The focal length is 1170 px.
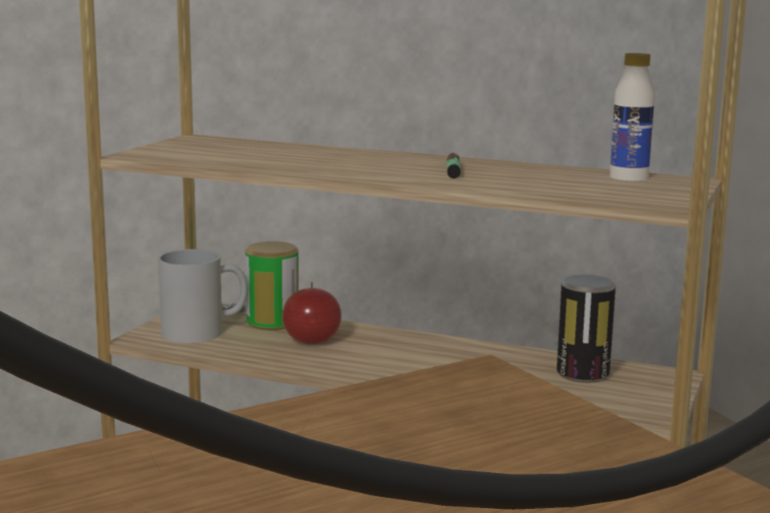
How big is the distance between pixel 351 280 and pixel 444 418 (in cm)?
205.5

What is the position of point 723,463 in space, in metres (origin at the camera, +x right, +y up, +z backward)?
(0.114, -0.070, -0.392)

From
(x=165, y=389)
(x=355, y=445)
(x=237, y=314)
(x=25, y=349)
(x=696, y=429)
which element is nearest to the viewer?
(x=25, y=349)

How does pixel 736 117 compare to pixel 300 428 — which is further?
pixel 736 117

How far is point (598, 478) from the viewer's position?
35.8 centimetres

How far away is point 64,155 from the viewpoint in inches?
101.21

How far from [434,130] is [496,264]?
0.415 m

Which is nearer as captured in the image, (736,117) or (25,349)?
(25,349)

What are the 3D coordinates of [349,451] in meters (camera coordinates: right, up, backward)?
(-0.009, -0.050, -0.299)

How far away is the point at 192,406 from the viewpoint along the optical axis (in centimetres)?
26.6

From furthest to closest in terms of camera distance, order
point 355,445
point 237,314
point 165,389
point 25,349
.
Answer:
point 237,314 → point 355,445 → point 165,389 → point 25,349

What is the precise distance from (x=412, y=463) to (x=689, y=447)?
0.392 feet

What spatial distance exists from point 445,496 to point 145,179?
2415mm

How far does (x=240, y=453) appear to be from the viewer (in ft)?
0.903

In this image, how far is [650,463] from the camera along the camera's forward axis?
1.229ft

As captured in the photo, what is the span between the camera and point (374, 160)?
4.901 ft

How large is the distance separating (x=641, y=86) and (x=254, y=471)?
78.0 cm

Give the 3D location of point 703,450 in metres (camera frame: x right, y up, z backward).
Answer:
(0.106, -0.065, -0.387)

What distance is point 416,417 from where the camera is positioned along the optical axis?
34.43 inches

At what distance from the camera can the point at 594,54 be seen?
3.037m

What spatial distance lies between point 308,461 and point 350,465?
0.046 ft

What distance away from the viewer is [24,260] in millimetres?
2593

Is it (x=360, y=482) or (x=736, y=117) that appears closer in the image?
(x=360, y=482)
